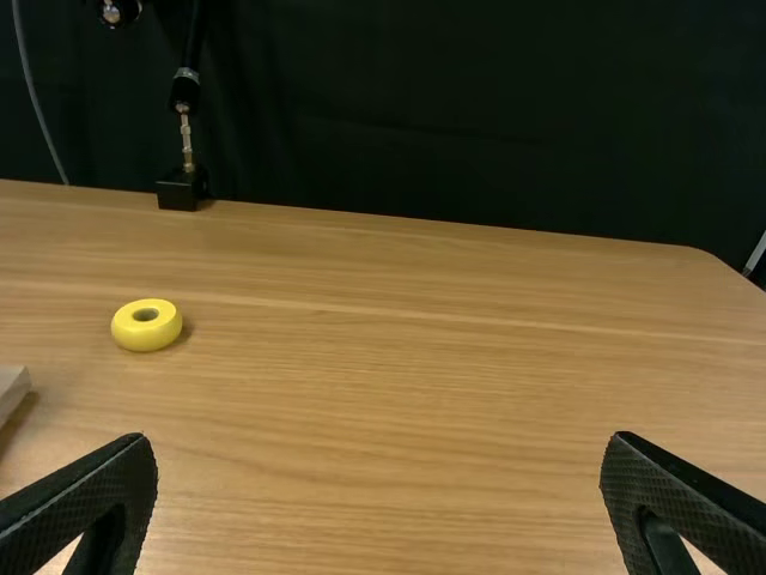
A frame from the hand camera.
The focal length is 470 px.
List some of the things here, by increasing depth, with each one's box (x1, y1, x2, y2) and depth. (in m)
yellow tape roll: [111, 298, 182, 352]; 0.338 m
black clamp mount: [96, 0, 209, 211]; 0.559 m

